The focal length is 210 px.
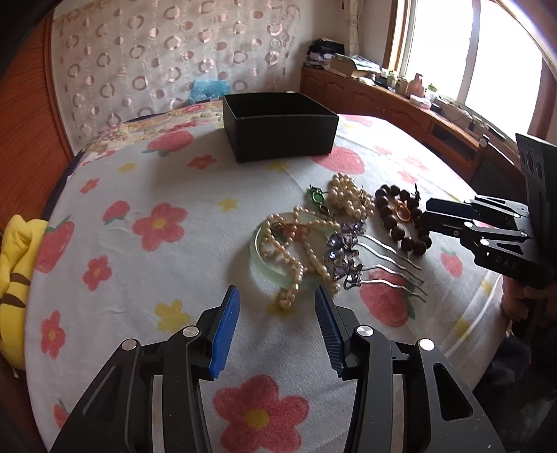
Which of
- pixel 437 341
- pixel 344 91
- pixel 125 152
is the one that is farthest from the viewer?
pixel 344 91

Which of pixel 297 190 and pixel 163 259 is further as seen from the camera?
pixel 297 190

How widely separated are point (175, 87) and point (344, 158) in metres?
1.983

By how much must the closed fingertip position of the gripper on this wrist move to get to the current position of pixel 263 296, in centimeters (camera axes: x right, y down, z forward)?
(-1.0, 0.5, 0.9)

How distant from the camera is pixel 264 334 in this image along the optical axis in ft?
0.404

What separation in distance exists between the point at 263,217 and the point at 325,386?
0.140 m

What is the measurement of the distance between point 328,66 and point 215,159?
2011 mm

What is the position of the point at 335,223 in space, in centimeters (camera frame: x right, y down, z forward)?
(4.6, -1.1, 16.8)

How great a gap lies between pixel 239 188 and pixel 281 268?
99mm

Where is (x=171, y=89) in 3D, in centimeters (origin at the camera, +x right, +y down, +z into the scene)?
(-96.8, -133.7, 141.3)

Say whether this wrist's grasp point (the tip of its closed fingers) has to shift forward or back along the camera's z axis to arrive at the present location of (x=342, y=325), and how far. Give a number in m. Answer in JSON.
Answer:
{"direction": "back", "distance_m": 0.049}

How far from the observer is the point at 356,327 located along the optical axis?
0.077m

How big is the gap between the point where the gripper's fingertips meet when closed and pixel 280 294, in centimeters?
1.1

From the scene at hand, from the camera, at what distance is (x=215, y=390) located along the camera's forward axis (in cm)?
9.7

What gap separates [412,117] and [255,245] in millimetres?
1455

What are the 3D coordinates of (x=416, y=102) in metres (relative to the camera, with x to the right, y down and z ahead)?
(0.904, -0.878, 0.974)

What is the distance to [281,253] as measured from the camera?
159 millimetres

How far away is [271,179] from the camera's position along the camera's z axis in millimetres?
221

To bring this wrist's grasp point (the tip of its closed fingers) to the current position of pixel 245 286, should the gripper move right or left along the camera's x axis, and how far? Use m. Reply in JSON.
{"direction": "left", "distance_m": 0.022}

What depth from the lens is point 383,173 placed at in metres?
0.256

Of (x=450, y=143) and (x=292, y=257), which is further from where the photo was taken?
(x=450, y=143)

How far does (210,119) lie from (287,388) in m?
1.233

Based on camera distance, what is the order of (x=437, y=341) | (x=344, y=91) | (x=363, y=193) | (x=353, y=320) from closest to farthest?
1. (x=353, y=320)
2. (x=437, y=341)
3. (x=363, y=193)
4. (x=344, y=91)

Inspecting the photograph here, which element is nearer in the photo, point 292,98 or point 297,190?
point 297,190

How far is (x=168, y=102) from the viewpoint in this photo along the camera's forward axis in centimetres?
150.0

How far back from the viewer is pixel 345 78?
1353 mm

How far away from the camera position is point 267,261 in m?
0.157
